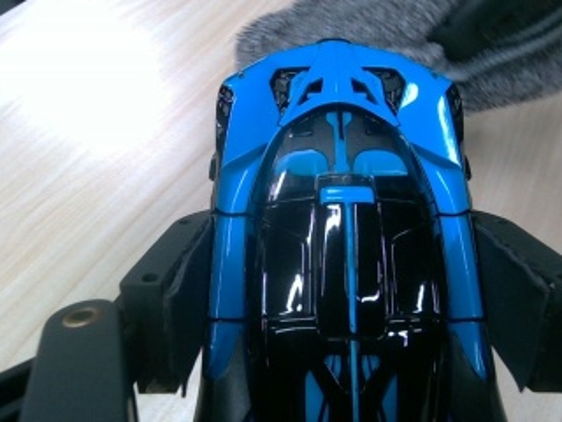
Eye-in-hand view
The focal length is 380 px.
Question: I'd like the distance from the camera to point column 280, row 245. [inches] No need to be exact.
Answer: 3

Question: Say how far point column 183, row 313 is from point column 143, row 245. [inches] No need to be exact.
Answer: 6

Question: What depth does the camera see point column 367, row 387 at? [inches] No need to be exact.
Answer: 3

Question: Point column 390, row 257 is how far from the camera? [inches] No need to be exact.
Answer: 3

Question: Need the closer of point column 418, row 164 and point column 143, row 245 to the camera.
Answer: point column 418, row 164

Question: In this picture, how far from the camera is point column 183, row 313? [inches] No need to be exact.
Answer: 3

